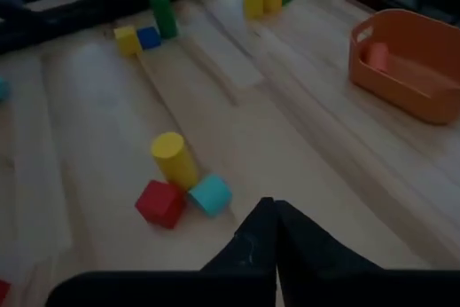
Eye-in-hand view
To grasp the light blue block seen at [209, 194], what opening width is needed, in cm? 3.3 cm.
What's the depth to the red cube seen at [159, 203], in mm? 250 mm.
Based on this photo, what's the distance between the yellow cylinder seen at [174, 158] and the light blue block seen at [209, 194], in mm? 49 mm.
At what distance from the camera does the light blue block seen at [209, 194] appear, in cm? 26.9 cm.
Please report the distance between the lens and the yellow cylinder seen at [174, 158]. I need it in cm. 24.6 cm.
